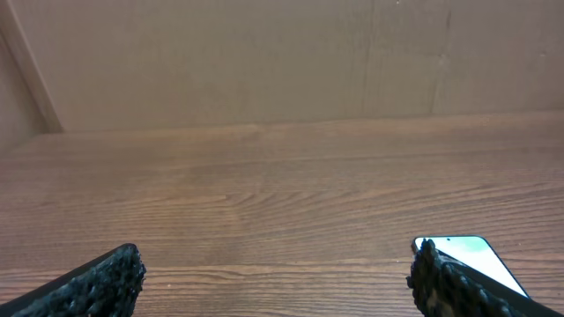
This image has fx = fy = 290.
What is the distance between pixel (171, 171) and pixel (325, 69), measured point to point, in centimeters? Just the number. 35.3
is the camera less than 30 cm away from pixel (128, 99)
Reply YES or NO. NO
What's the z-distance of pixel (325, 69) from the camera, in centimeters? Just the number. 57.6
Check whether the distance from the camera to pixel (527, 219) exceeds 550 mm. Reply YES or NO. NO
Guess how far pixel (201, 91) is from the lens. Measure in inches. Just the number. 23.8
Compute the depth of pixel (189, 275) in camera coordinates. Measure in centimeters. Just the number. 29.4
